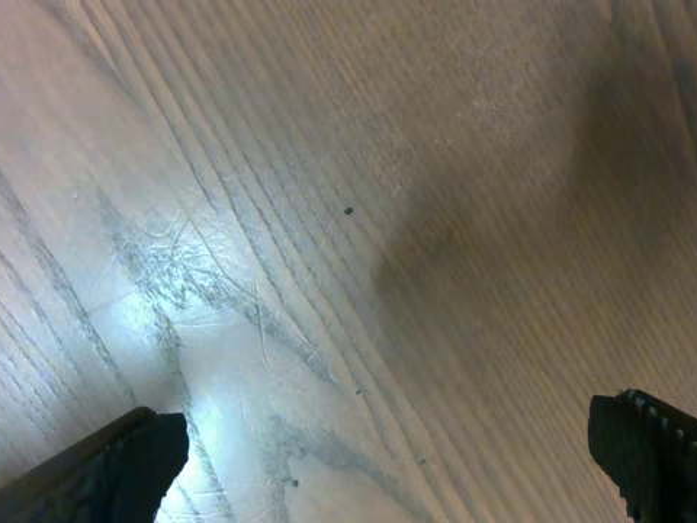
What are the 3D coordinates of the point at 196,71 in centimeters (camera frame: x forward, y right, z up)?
(19.7, -6.2, 7.8)

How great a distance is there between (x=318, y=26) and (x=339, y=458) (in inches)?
7.28

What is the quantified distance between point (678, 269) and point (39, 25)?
0.29 metres

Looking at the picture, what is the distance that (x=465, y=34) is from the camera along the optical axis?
191 millimetres

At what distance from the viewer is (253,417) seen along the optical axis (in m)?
0.21

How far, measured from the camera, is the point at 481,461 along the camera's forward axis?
8.20 inches

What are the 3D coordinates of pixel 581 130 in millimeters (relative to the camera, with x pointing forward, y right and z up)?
(193, 99, 56)

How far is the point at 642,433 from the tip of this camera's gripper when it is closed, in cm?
4.8

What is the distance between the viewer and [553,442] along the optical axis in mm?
206

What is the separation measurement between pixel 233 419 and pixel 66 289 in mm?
90

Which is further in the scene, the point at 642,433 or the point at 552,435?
the point at 552,435

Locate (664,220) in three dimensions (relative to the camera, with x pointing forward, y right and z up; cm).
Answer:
(19.4, 13.7, 1.8)

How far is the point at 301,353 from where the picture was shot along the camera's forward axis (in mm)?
207

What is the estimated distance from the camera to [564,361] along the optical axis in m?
0.20

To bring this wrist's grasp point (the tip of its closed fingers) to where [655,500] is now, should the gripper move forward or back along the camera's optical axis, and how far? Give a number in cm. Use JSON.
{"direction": "back", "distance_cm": 1.7}

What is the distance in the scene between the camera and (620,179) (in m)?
0.19

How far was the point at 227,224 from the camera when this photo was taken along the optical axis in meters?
0.20

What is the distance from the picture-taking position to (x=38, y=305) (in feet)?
0.69

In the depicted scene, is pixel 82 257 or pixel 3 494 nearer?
pixel 3 494

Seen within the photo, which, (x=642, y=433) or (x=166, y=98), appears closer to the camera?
(x=642, y=433)

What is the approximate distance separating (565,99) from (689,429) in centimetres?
16.0

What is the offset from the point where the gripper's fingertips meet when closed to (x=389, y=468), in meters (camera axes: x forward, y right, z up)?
(0.115, 0.013, -0.059)

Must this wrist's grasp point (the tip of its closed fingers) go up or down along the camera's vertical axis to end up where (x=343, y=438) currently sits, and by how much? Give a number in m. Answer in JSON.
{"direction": "down", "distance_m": 0.045}

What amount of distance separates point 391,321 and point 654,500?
132 millimetres

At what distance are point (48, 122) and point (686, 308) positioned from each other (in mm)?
284
